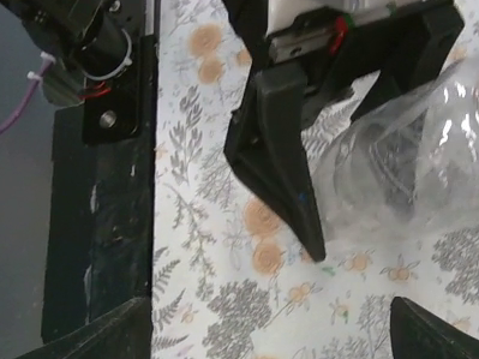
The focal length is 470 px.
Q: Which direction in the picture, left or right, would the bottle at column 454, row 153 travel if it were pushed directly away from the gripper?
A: right
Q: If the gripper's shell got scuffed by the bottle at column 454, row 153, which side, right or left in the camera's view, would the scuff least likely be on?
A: left
